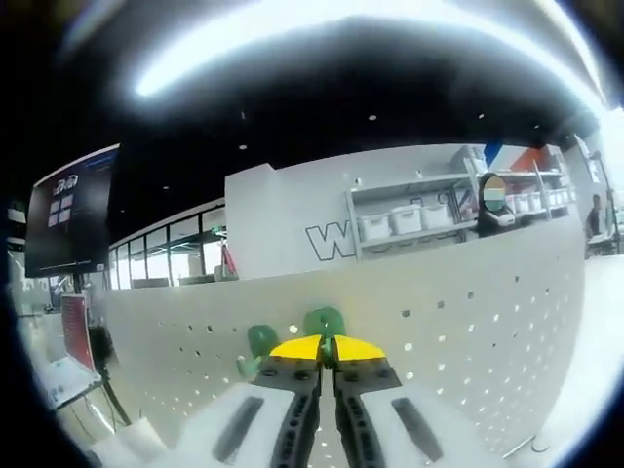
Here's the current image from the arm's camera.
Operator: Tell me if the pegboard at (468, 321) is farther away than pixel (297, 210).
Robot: no
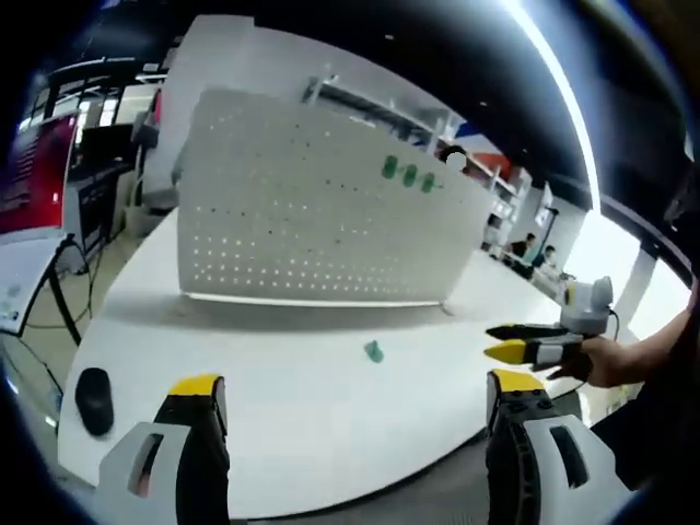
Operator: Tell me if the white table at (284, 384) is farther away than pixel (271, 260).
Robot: no
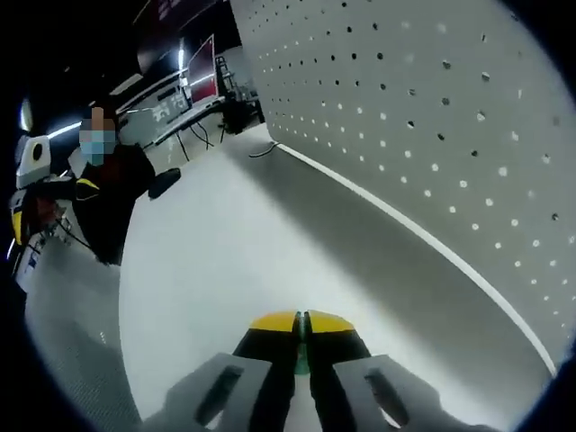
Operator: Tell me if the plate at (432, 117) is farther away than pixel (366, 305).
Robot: no
